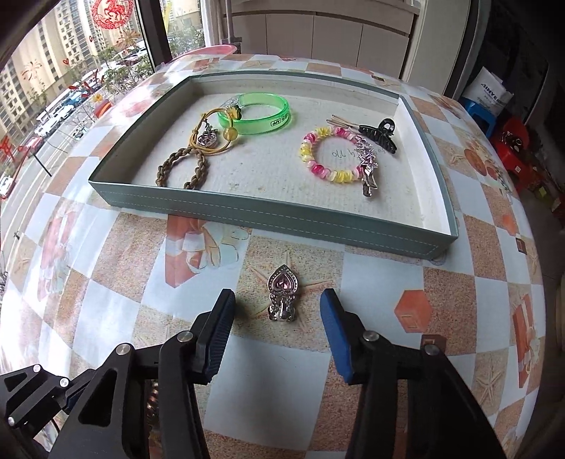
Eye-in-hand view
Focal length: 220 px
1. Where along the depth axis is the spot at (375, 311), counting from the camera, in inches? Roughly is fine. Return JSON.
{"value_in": 5}
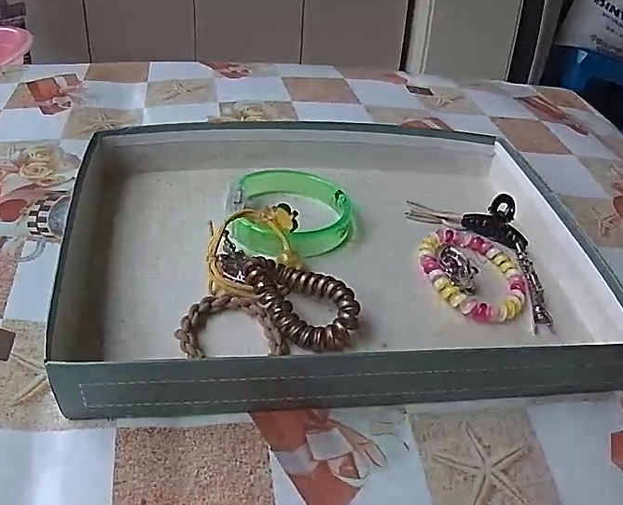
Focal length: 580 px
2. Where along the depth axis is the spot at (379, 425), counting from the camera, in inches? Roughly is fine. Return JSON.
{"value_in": 10}
